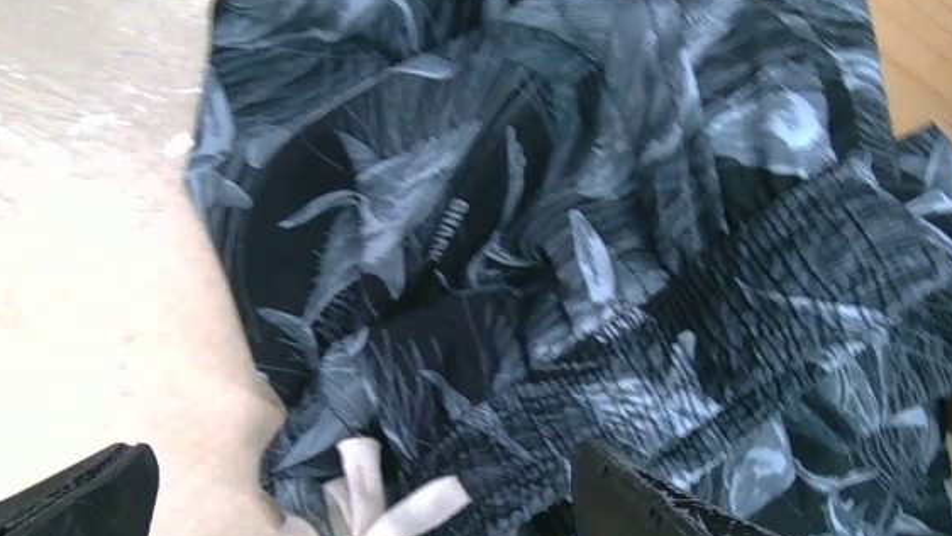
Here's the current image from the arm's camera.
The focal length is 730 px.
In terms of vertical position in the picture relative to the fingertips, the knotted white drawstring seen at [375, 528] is further down.
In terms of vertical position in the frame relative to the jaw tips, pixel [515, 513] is further down.
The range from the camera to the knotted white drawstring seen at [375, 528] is 23cm.
